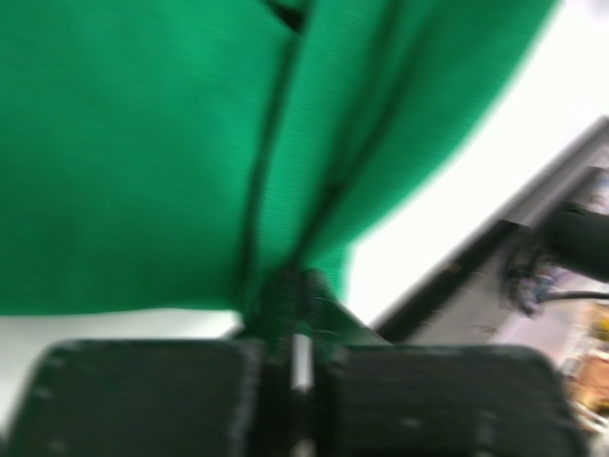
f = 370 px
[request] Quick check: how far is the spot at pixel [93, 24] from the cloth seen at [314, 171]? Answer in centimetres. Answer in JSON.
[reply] {"estimate_cm": 7.8}
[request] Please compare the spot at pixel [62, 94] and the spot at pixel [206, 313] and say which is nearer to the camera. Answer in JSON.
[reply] {"estimate": "spot at pixel [62, 94]"}
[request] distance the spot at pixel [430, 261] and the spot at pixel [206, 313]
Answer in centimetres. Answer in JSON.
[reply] {"estimate_cm": 15.8}
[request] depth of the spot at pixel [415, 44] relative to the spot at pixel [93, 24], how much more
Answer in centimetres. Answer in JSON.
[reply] {"estimate_cm": 4.5}
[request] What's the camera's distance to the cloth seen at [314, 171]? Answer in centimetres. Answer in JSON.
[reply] {"estimate_cm": 13.8}
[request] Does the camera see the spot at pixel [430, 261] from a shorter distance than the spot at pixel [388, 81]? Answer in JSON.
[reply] {"estimate": false}
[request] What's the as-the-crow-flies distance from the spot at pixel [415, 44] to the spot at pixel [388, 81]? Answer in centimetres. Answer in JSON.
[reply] {"estimate_cm": 1.5}
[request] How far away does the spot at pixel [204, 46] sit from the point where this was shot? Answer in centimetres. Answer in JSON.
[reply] {"estimate_cm": 10.3}
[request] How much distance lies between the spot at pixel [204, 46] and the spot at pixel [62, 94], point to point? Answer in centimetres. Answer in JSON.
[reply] {"estimate_cm": 3.8}
